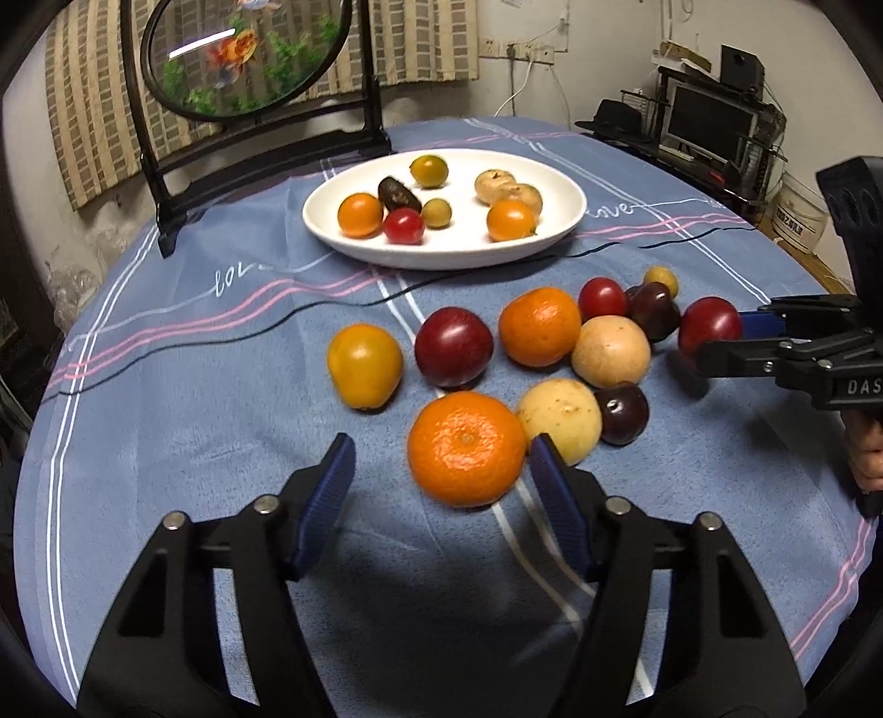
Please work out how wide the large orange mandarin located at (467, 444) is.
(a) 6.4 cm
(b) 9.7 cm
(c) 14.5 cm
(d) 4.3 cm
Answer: (d) 4.3 cm
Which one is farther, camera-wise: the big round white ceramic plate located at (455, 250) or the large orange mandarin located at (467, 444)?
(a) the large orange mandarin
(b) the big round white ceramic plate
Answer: (b) the big round white ceramic plate
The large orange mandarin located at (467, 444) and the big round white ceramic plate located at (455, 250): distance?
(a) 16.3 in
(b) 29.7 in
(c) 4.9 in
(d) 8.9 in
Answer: (c) 4.9 in
